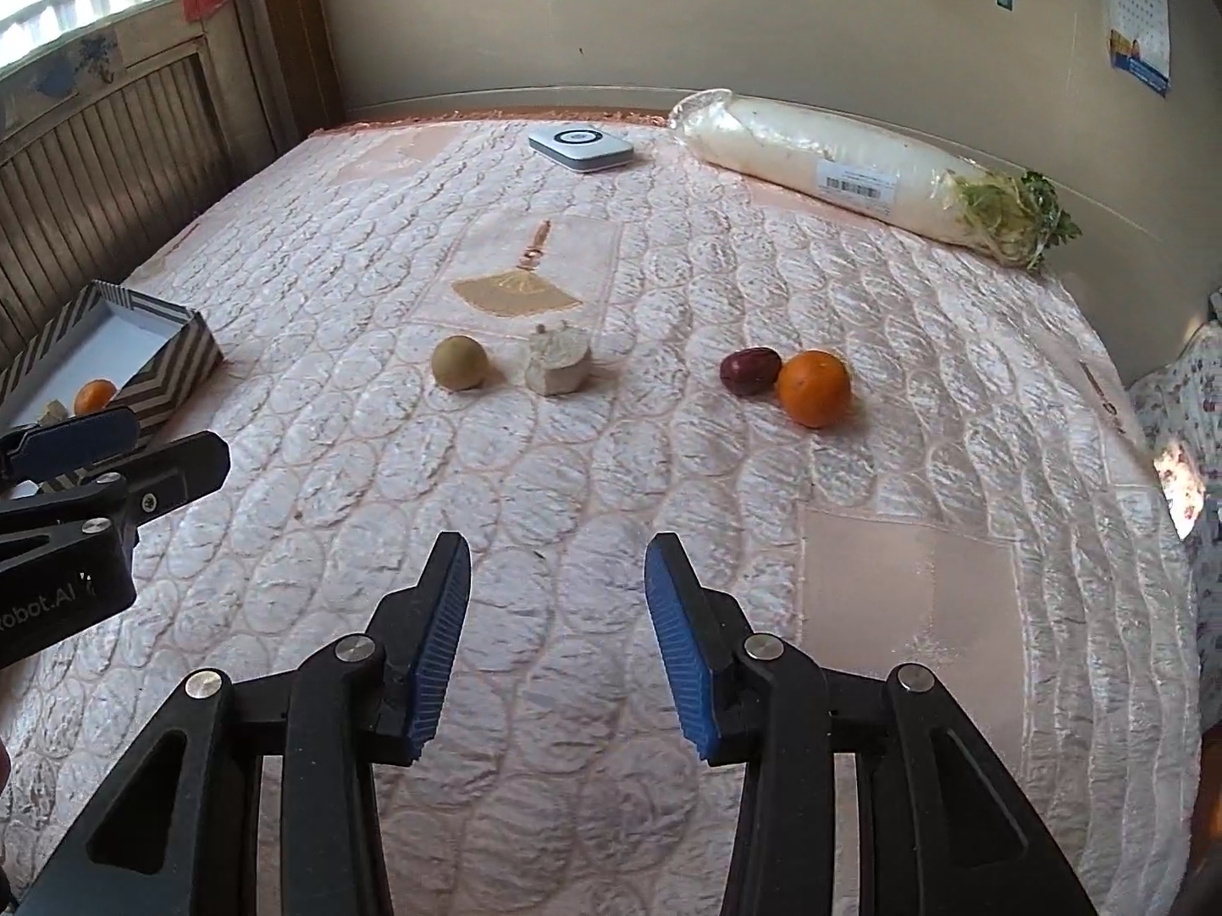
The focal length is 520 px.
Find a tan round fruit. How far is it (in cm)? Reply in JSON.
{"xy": [457, 360], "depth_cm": 21.9}
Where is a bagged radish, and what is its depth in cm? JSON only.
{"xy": [899, 180], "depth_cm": 27.3}
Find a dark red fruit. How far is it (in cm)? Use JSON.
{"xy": [749, 371], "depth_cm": 20.3}
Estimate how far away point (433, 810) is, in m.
0.117
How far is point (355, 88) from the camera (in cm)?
70.4
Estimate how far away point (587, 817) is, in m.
0.114
